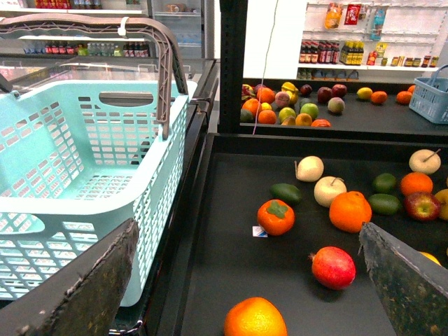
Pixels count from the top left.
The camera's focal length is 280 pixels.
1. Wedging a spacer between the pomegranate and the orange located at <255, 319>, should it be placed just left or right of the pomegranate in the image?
left
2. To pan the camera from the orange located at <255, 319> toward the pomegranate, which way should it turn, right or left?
right
